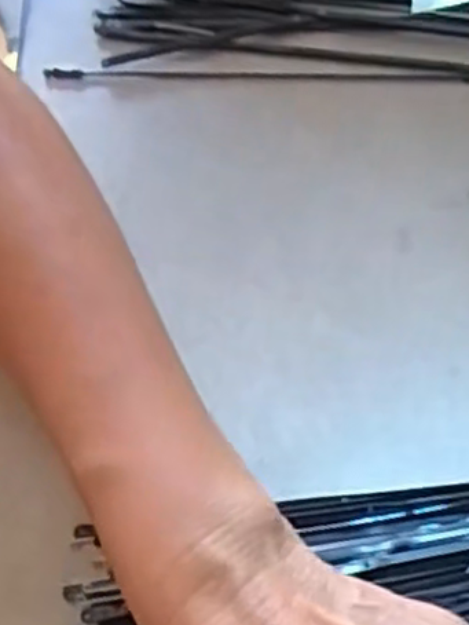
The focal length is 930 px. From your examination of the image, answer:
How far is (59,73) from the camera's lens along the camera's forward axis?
16.19 inches

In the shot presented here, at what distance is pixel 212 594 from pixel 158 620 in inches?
0.67

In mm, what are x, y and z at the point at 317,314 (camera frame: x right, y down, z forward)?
(32, 1, 363)

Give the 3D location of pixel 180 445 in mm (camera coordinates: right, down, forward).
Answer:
(-15, 38, 263)

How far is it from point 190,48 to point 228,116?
38 mm

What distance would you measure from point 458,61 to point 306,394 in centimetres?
17.3

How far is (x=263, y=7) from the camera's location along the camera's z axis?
0.43 m

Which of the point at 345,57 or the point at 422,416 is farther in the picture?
the point at 345,57

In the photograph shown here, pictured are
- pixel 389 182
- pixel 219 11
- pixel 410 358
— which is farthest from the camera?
pixel 219 11

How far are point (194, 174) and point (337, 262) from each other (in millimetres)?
74

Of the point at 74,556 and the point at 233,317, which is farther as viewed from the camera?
the point at 233,317

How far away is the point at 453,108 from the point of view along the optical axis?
1.336 ft

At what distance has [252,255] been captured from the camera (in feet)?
1.25

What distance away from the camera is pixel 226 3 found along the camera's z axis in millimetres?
433

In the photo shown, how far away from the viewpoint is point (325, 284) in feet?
1.21

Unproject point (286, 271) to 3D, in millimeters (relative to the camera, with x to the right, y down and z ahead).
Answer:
(21, -16, 375)

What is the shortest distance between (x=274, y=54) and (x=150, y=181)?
84 mm

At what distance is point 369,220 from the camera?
382mm

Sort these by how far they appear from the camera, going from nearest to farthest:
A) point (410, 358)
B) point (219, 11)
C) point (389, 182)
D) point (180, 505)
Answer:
1. point (180, 505)
2. point (410, 358)
3. point (389, 182)
4. point (219, 11)

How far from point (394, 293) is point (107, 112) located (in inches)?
5.80

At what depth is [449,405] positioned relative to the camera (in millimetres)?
338

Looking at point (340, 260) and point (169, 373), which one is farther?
point (340, 260)

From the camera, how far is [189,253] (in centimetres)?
38.2
